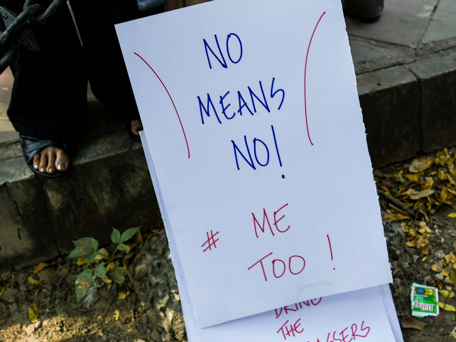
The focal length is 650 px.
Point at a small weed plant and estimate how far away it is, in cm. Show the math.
Pixel: (100, 255)
Endpoints: (75, 282), (140, 227)
Size in the image = √((140 - 75)² + (282 - 227)²) = 85 px
True size ≈ 19.6 cm
Distance = focal length · true size / size in the image = 650 · 19.6 / 85 = 149.9 cm
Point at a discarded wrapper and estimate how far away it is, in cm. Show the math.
Pixel: (424, 300)
Endpoints: (418, 284), (429, 315)
Size in the image = √((429 - 418)² + (315 - 284)²) = 33 px
True size ≈ 7.3 cm
Distance = focal length · true size / size in the image = 650 · 7.3 / 33 = 143.8 cm
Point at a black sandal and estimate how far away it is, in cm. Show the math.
Pixel: (37, 147)
Endpoints: (19, 136), (67, 171)
Size in the image = √((67 - 19)² + (171 - 136)²) = 59 px
True size ≈ 13.4 cm
Distance = focal length · true size / size in the image = 650 · 13.4 / 59 = 147.6 cm
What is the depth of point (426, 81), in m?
1.609
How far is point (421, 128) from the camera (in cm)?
167.4
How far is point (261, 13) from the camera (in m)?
1.048
